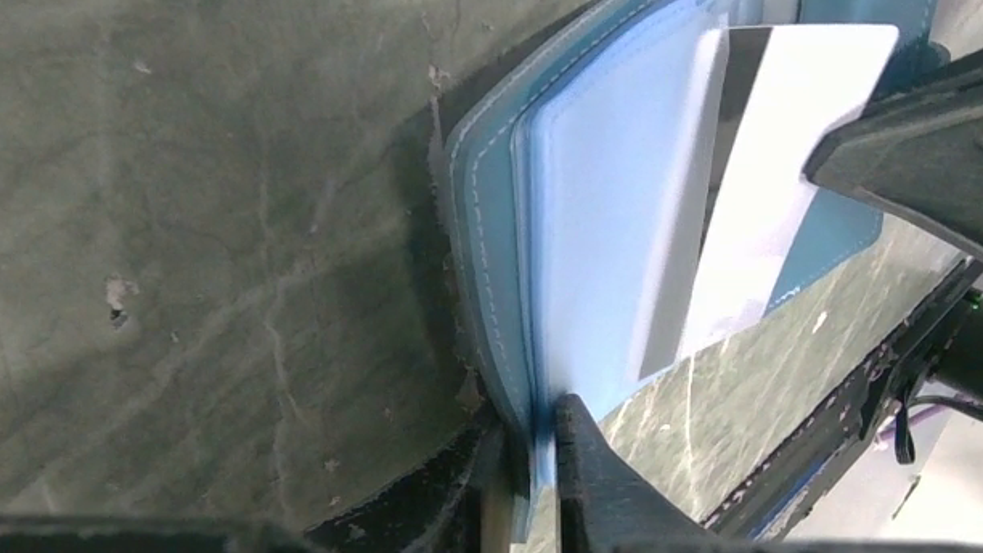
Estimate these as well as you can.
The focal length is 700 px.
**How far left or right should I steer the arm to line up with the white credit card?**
5.4 cm right

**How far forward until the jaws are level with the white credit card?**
4.7 cm

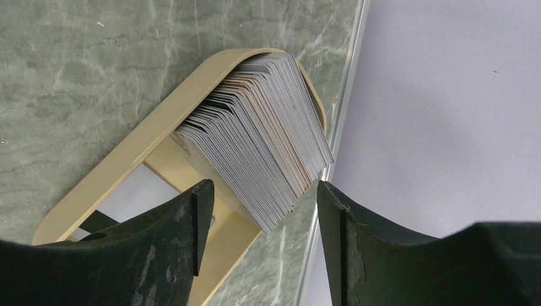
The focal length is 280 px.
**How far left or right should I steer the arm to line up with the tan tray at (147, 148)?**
5.4 cm left

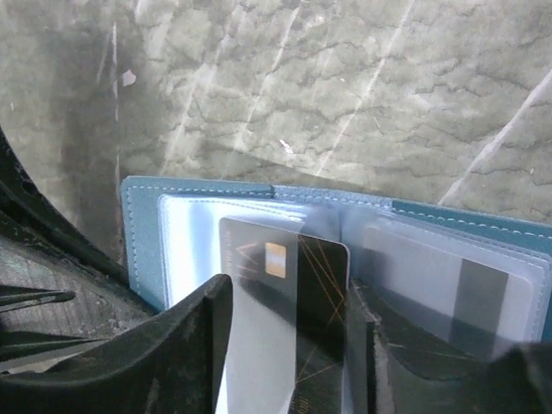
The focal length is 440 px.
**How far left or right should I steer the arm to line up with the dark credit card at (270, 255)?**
0.6 cm left

